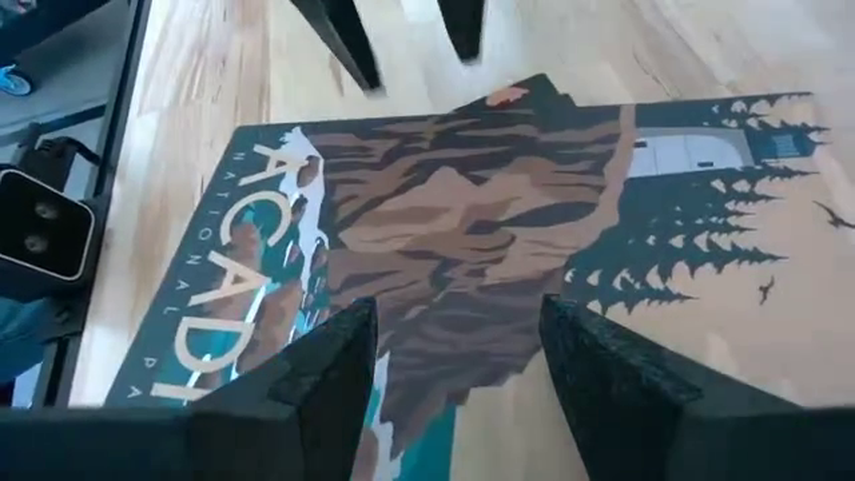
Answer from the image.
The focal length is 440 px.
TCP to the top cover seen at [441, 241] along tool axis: 71mm
